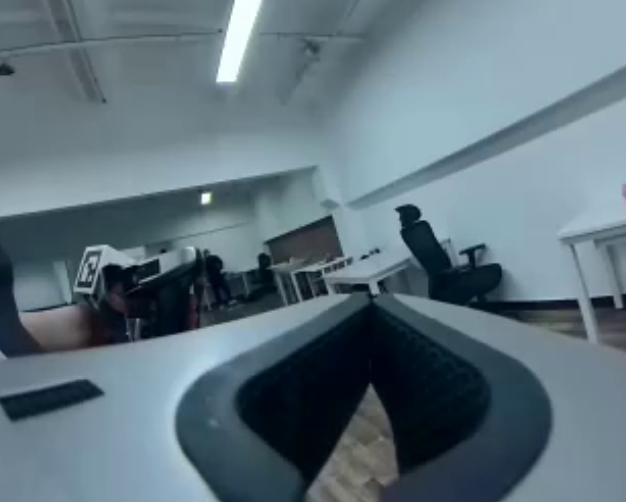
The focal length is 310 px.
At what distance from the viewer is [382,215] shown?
371.3 cm

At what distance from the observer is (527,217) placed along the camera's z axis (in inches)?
78.52

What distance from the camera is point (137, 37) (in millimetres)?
2026

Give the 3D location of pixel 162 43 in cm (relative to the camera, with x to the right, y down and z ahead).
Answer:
(-169.7, -201.6, 263.9)

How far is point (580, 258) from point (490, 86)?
4.600 ft

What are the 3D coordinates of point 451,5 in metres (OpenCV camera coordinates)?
(1.032, -1.826, 1.663)

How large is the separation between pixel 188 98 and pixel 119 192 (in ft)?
4.75

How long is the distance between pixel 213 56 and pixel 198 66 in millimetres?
260

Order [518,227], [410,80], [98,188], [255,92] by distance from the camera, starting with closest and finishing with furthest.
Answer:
[518,227], [410,80], [98,188], [255,92]

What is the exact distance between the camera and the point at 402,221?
2481 millimetres

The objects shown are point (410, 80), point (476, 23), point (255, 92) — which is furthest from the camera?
point (255, 92)

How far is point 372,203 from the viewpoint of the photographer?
3.82 m

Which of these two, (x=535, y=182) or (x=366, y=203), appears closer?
(x=535, y=182)

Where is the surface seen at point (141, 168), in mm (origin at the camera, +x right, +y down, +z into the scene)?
(-2082, -867, 3473)

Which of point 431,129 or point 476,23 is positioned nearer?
point 476,23

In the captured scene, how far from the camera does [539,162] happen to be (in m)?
1.74

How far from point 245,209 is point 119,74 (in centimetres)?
327.0

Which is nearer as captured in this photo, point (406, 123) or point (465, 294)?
point (465, 294)

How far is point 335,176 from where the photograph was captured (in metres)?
4.19

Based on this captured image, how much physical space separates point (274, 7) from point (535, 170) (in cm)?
271.4

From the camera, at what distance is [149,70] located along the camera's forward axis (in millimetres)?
3034

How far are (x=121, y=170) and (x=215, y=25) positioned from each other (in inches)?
79.31

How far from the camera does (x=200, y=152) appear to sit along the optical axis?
3.70 m
